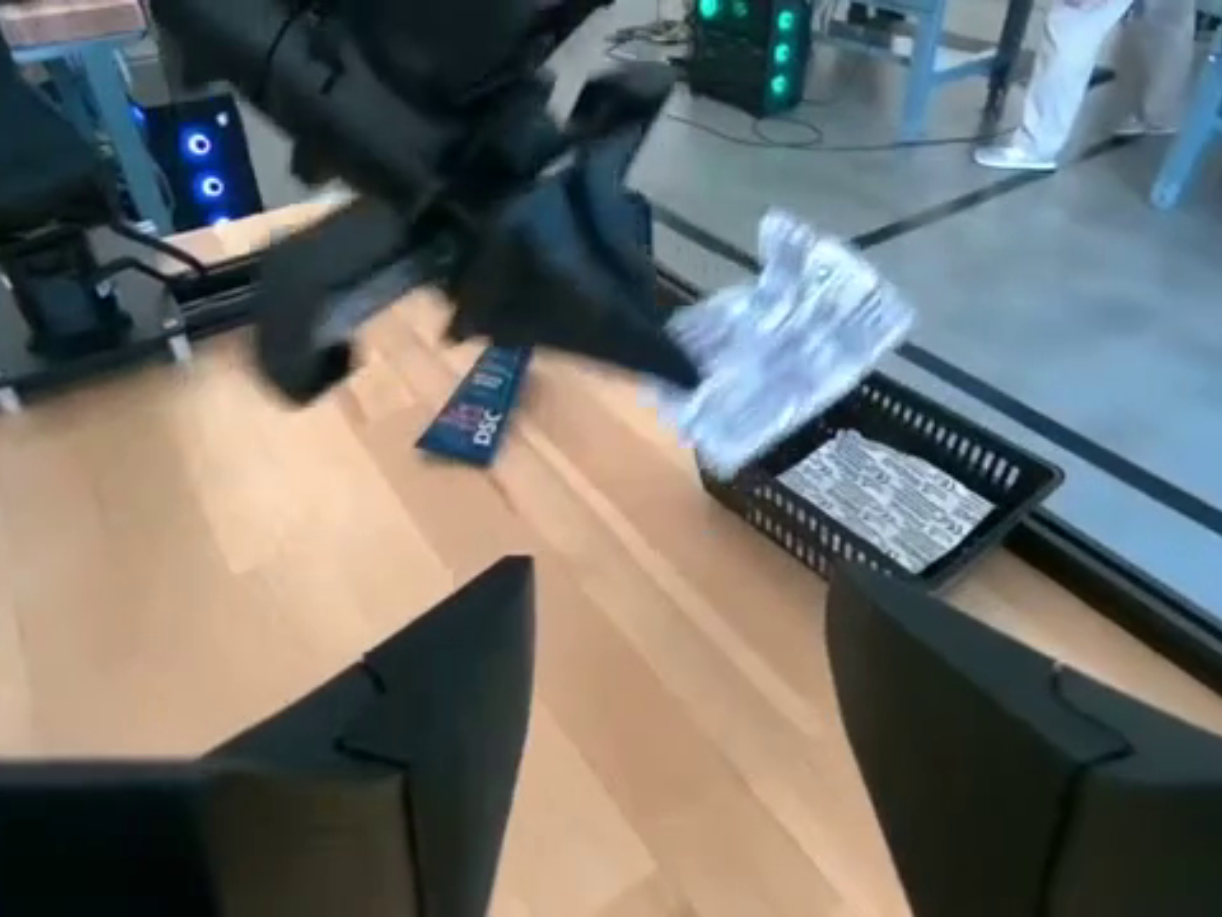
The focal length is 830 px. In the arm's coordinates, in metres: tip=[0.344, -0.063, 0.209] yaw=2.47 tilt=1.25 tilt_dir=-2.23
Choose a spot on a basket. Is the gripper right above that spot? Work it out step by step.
Basket: pixel (892, 490)
Going straight down, the gripper lands: below the image
Offset right in the image ≈ 0.123 m
Offset up in the image ≈ 0.244 m
Image right, in the arm's axes = (cos(yaw), sin(yaw)) = (cos(2.47), sin(2.47)) = (-0.783, 0.622)
Image up, in the arm's axes = (-sin(yaw), cos(yaw)) = (-0.622, -0.783)
Move = offset right × image right + offset up × image up = 0.123 × (-0.783, 0.622) + 0.244 × (-0.622, -0.783) = (-0.248, -0.115) m
Goal = tip + move = (0.344, -0.063) + (-0.248, -0.115) = (0.096, -0.178) m
Length of the move = √((-0.248)² + (-0.115)²) = 0.273 m
Lined up (within 0.02 m)? 0.273 ≥ 0.02, so no
